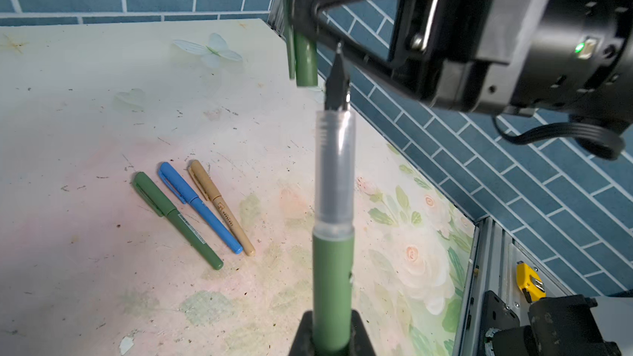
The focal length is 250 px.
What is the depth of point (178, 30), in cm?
45.6
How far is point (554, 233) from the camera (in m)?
0.55
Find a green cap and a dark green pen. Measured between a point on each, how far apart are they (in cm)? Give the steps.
Green cap: at (147, 188), depth ≈ 27.8 cm
Dark green pen: at (162, 205), depth ≈ 27.6 cm
Offset across the image ≈ 2.5 cm
Depth offset = 27.8 - 27.6 = 0.2 cm
Distance = √(offset across the image² + depth offset²) = √(2.5² + 0.2²) = 2.5 cm
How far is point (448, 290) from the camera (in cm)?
41.6
